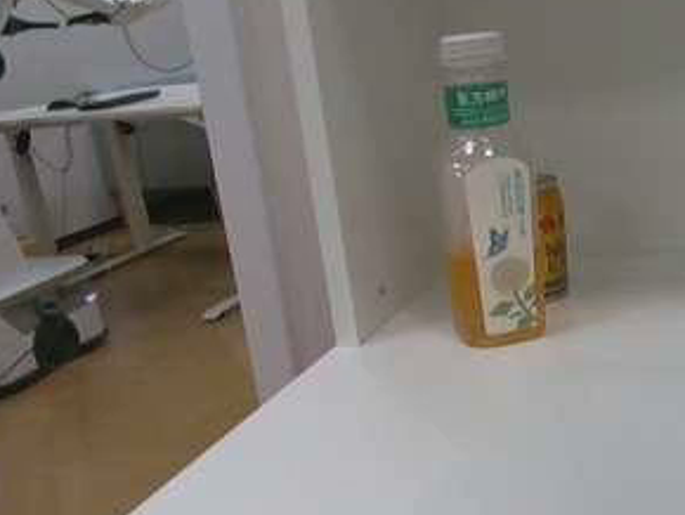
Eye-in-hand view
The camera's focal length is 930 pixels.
The camera sees the surface at x=149, y=320 at a depth of 342 centimeters.
The camera sees the surface at x=504, y=372 at a depth of 58 centimeters.
The camera sees the surface at x=12, y=93 at a depth of 419 centimeters.
The camera sees the surface at x=634, y=31 at a depth of 75 centimeters.
The camera sees the surface at x=128, y=327 at a depth of 339 centimeters.
The camera sees the surface at x=346, y=192 at a depth of 66 centimeters.
The surface at x=206, y=239 sits 448 centimeters from the camera.
distance from the surface at x=504, y=372 to the surface at x=128, y=327 is roughly 294 centimeters
